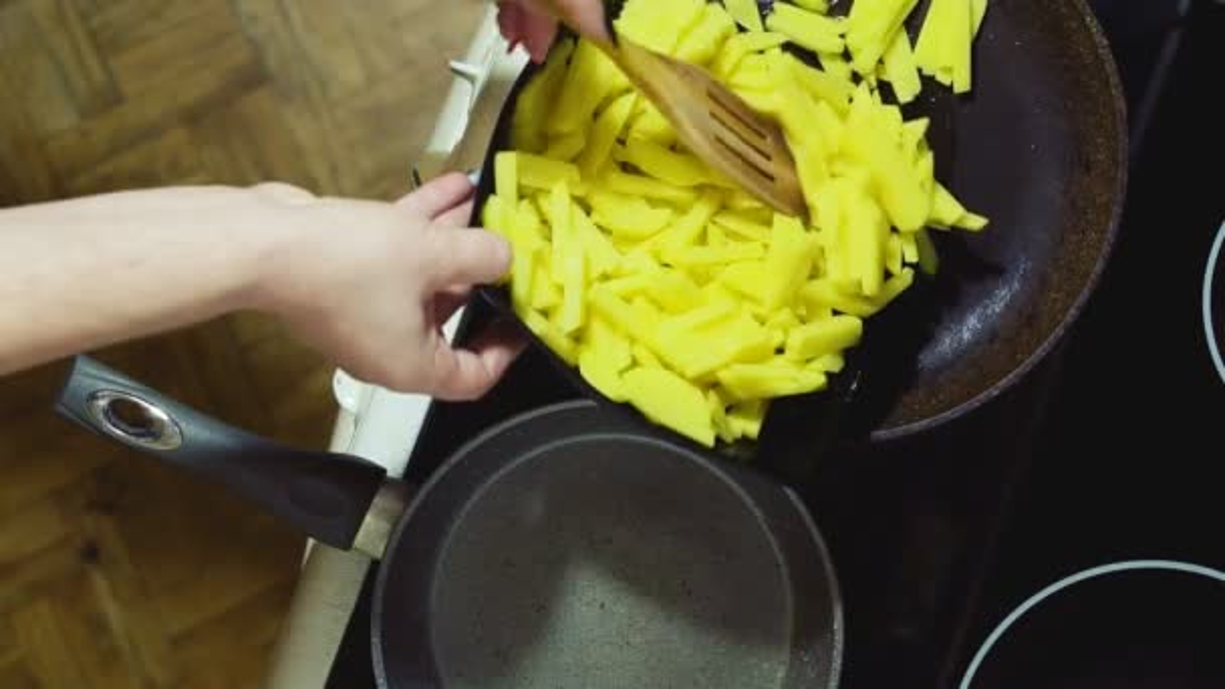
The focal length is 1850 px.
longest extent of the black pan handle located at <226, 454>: 16.6 centimetres
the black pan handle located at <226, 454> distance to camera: 93.4 centimetres
